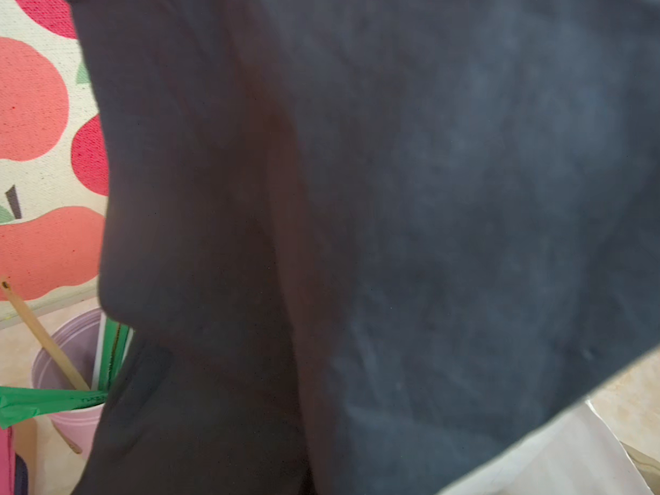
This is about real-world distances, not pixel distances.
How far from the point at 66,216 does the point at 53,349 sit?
25.5cm

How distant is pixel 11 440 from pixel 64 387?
0.095 meters

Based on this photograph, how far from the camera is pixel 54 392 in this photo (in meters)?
0.293

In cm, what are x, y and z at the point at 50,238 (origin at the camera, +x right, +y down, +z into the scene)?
(-39.1, -1.3, 52.1)

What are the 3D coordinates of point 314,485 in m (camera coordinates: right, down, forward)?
(-0.003, 0.042, 0.071)

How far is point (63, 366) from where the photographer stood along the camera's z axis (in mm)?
337

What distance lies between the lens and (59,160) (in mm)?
473

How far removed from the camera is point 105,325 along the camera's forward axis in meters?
0.343

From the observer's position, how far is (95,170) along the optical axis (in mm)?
503

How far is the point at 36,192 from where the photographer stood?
47.9cm

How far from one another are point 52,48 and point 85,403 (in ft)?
1.185

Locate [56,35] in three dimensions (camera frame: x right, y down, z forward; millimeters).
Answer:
(-307, -223, 402)

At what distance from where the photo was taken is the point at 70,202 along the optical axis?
0.509m

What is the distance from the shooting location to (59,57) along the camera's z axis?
16.31 inches

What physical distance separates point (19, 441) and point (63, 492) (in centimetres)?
6.6

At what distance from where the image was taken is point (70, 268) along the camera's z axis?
0.560 metres

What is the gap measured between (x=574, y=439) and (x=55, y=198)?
0.614 metres
